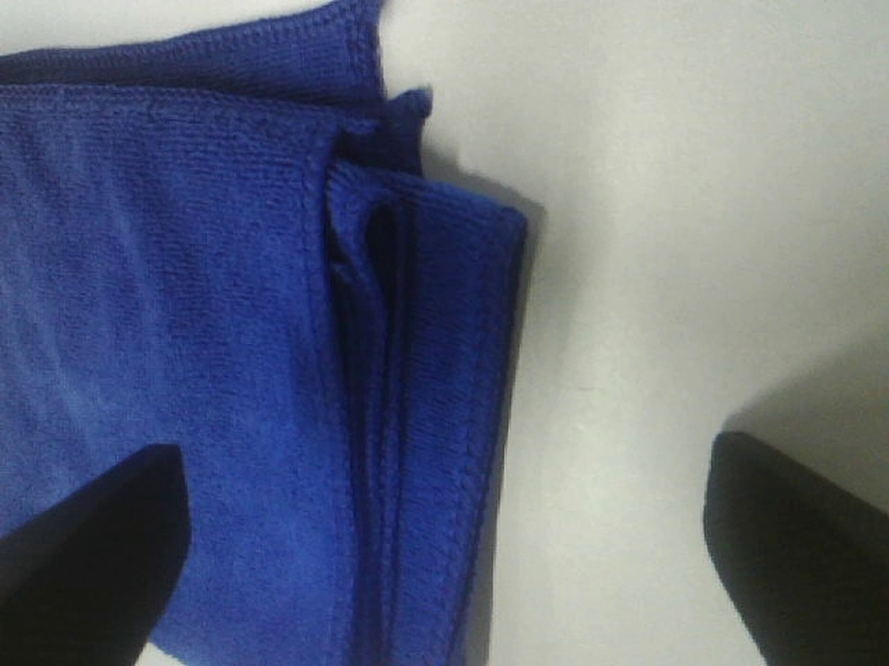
how far should the hand go to the side and up or down to be in front of the blue towel located at (242, 283)
[cm] Leave out the unit. Count right and down as positive.
=> (-4.1, -2.6)
remaining TCP advance to the blue towel located at (242, 283) (cm)? Leave out the unit.
=> 3.4
